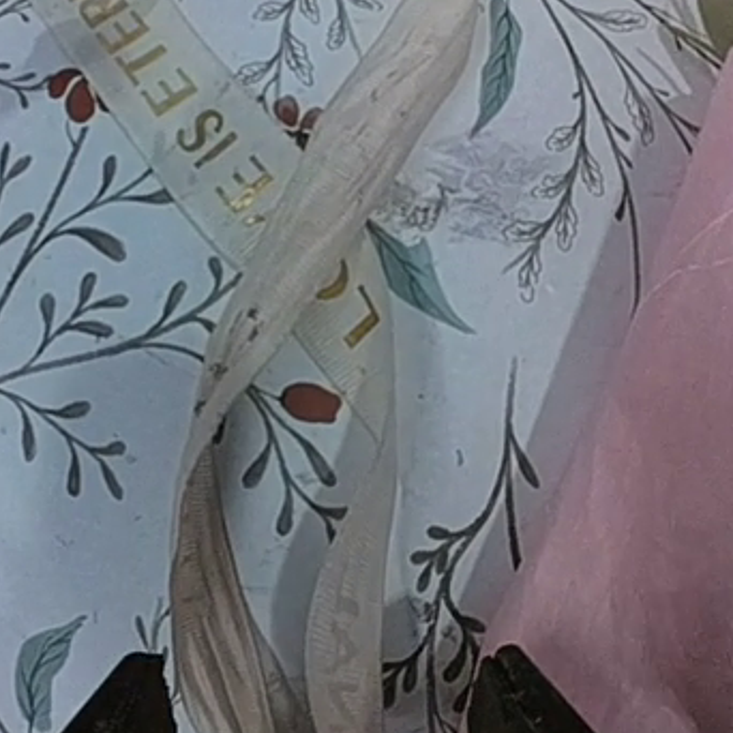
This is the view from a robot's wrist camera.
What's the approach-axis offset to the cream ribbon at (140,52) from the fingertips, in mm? roughly 94mm
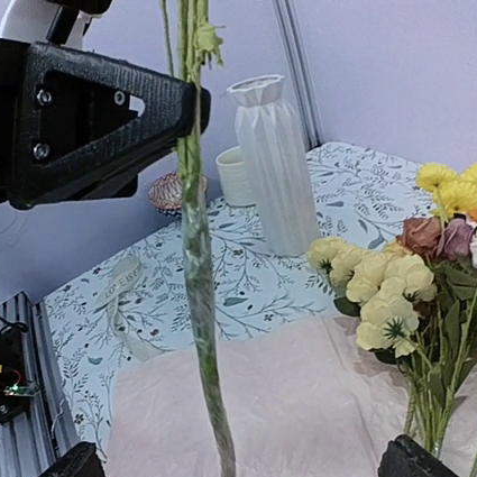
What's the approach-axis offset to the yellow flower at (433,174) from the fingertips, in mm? roughly 350mm
